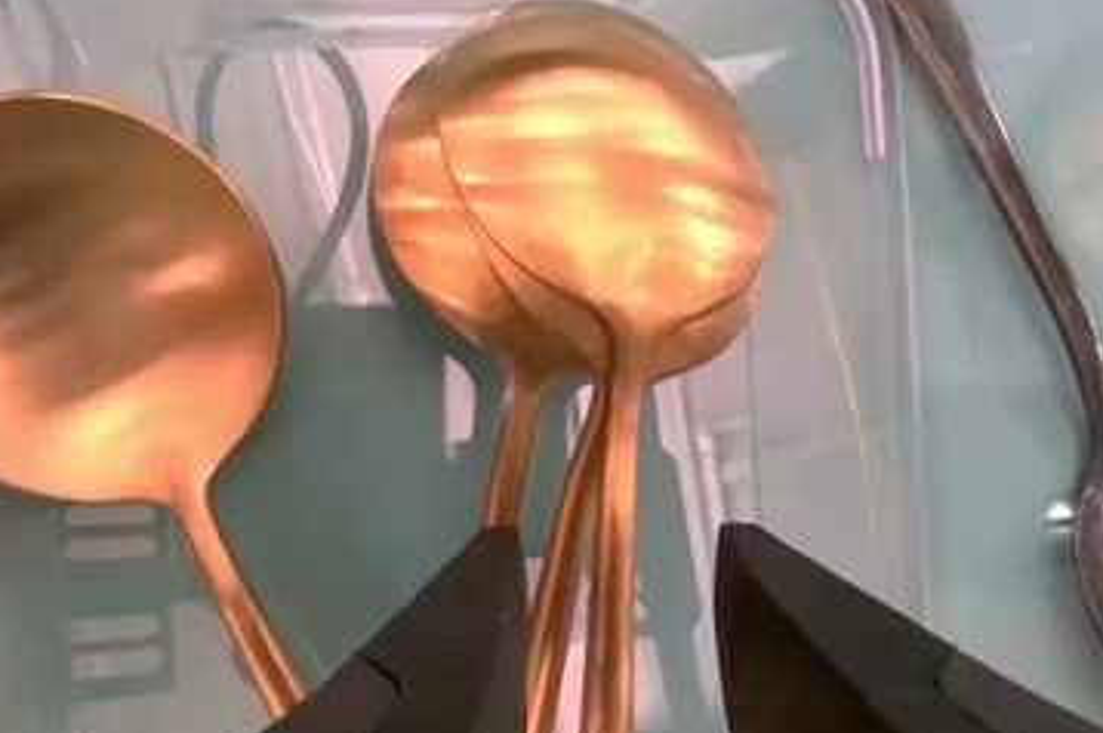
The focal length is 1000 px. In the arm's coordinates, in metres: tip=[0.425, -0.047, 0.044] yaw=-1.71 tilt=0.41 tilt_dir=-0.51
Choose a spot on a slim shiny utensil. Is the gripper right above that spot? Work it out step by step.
Slim shiny utensil: pixel (72, 315)
Going straight down, the gripper lands at: (571, 572)
Gap right in the image ≈ -0.062 m
Gap up in the image ≈ 0.032 m
Image right, in the arm's axes = (cos(yaw), sin(yaw)) = (cos(-1.71), sin(-1.71)) = (-0.139, -0.990)
Image up, in the arm's axes = (-sin(yaw), cos(yaw)) = (0.990, -0.139)
Move = gap right · image right + gap up · image up = -0.062 · (-0.139, -0.990) + 0.032 · (0.990, -0.139) = (0.040, 0.057) m
Goal = tip + move = (0.425, -0.047) + (0.040, 0.057) = (0.465, 0.010) m
Length of the move = √(0.040² + 0.057²) = 0.070 m
Lined up (within 0.02 m)? 0.070 ≥ 0.02, so no
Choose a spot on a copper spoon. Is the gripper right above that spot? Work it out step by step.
Copper spoon: pixel (614, 186)
Going straight down, the gripper lands at: (571, 572)
Gap right in the image ≈ 0.008 m
Gap up in the image ≈ 0.051 m
Image right, in the arm's axes = (cos(yaw), sin(yaw)) = (cos(-1.71), sin(-1.71)) = (-0.139, -0.990)
Image up, in the arm's axes = (-sin(yaw), cos(yaw)) = (0.990, -0.139)
Move = gap right · image right + gap up · image up = 0.008 · (-0.139, -0.990) + 0.051 · (0.990, -0.139) = (0.049, -0.015) m
Goal = tip + move = (0.425, -0.047) + (0.049, -0.015) = (0.474, -0.062) m
Length of the move = √(0.049² + (-0.015)²) = 0.051 m
Lined up (within 0.02 m)? 0.051 ≥ 0.02, so no
